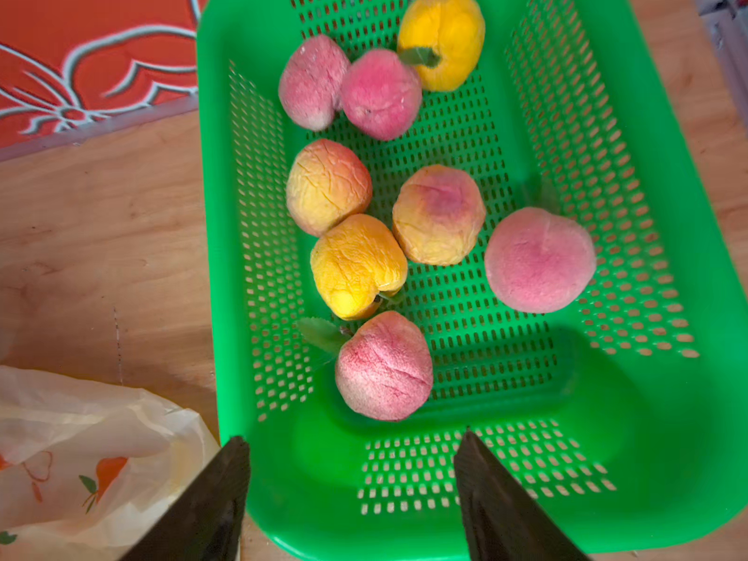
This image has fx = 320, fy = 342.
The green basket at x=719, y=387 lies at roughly fifteen centimetres from the camera.
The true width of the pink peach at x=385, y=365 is six centimetres.
